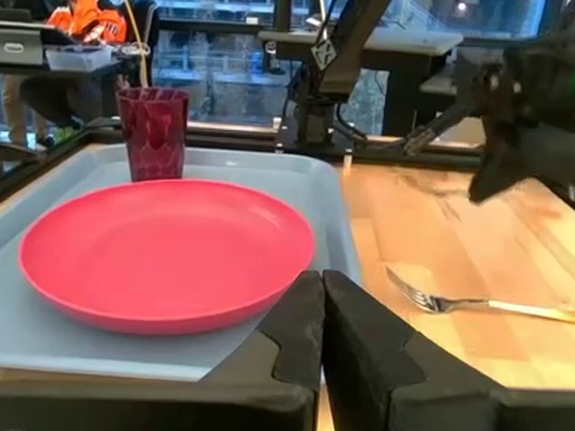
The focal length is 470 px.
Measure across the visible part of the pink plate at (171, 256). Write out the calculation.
True size: about 24.6 cm
Opposite edges: (19, 257), (311, 257)
Size in the image = 311 - 19 = 292 px
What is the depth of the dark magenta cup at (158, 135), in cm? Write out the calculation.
True size: about 7.5 cm
Opposite edges: (124, 135), (184, 135)
Size in the image = 184 - 124 = 60 px
Depth = focal length * true size / size in the image = 470 * 7.5 / 60 = 58.8 cm
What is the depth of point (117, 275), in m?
0.425
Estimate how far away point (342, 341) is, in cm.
8.0
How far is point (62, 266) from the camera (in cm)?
41.3
